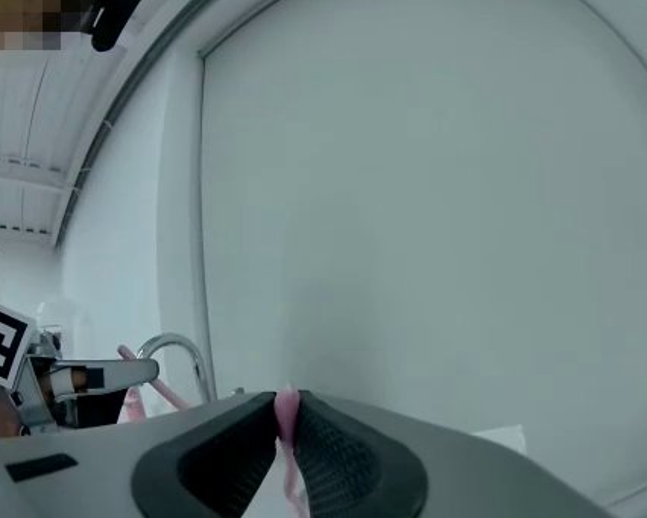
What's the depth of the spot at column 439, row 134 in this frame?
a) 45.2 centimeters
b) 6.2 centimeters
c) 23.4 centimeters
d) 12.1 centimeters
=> a) 45.2 centimeters
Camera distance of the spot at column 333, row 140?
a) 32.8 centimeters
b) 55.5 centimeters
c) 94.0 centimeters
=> b) 55.5 centimeters
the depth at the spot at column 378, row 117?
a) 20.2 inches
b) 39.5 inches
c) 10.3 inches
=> a) 20.2 inches
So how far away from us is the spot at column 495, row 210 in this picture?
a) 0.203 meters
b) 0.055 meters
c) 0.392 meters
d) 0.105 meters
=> c) 0.392 meters
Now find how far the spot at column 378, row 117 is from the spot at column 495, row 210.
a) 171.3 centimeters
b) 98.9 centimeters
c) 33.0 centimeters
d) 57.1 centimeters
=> c) 33.0 centimeters
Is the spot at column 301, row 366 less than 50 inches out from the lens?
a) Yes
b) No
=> a) Yes
